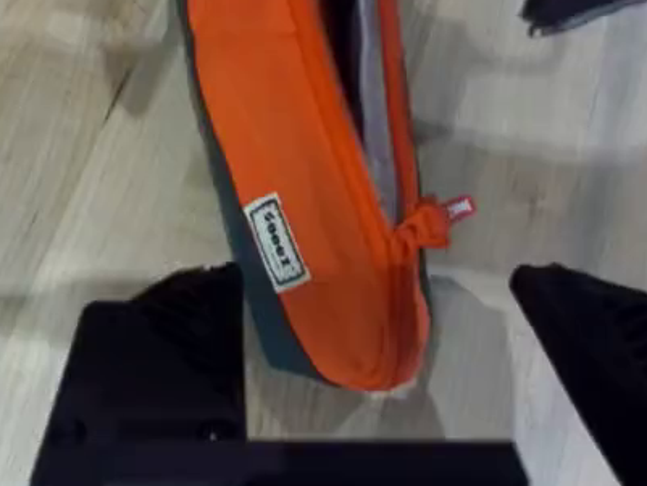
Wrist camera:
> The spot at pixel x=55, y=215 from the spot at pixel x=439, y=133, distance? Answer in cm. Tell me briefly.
Around 19.1 centimeters, point to point.
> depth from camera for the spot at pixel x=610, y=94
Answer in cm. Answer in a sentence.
Its depth is about 33.4 centimeters.
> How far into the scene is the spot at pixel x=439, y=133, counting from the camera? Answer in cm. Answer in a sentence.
The camera is 30.6 centimeters from the spot at pixel x=439, y=133.
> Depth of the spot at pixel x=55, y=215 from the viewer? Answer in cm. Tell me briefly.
Depth: 25.3 centimeters.
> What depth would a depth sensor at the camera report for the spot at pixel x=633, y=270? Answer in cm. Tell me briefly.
Roughly 31.4 centimeters from the viewpoint.
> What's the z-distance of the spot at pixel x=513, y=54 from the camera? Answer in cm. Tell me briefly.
About 32.6 centimeters.
